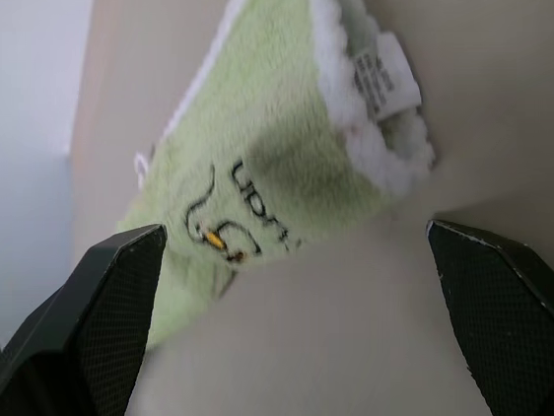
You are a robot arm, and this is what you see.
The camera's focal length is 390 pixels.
### Going by depth from the camera, is the point at x=136, y=298 the nearer one relative to the point at x=243, y=60? (Y/N)
Y

### Depth estimate for the point at x=312, y=184, please. Tell me briefly.
Close to 107 mm.

### Camera-to-point at x=496, y=43 range? Answer in a sentence.
The depth is 85 mm.

### I want to know how far the point at x=458, y=242 is from the camera. Answer in a sentence.
The depth is 86 mm.

